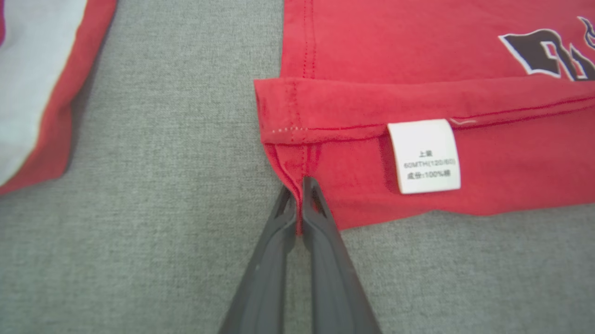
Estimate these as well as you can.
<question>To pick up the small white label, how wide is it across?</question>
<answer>roughly 3 cm</answer>
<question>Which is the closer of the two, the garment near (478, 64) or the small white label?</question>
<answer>the small white label</answer>
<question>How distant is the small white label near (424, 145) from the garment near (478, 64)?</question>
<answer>roughly 8 cm</answer>
